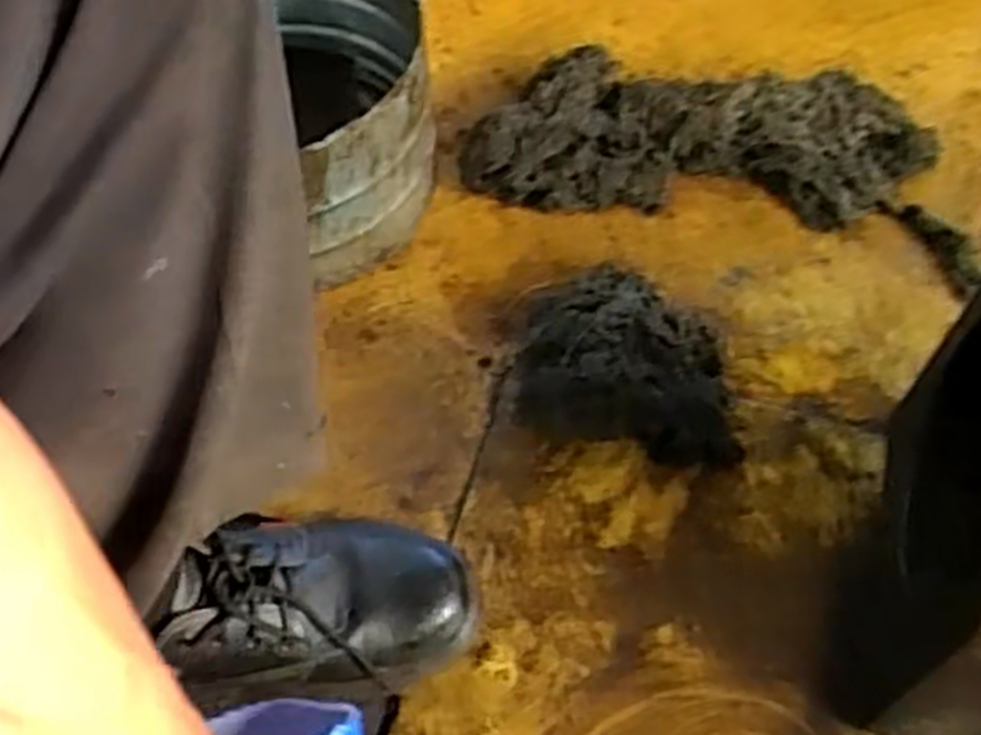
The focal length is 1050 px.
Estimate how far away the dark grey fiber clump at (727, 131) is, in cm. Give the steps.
Opposite edges: (472, 125), (937, 155)
True span ≈ 38.0 cm
Span in the image = √((937 - 472)² + (155 - 125)²) = 466 px
Distance from the camera = focal length · true span / span in the image = 1050 · 38.0 / 466 = 85.6 cm
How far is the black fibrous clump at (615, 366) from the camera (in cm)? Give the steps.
Opposite edges: (514, 364), (723, 364)
True span ≈ 14.5 cm
Span in the image = 723 - 514 = 209 px
Distance from the camera = focal length · true span / span in the image = 1050 · 14.5 / 209 = 72.8 cm
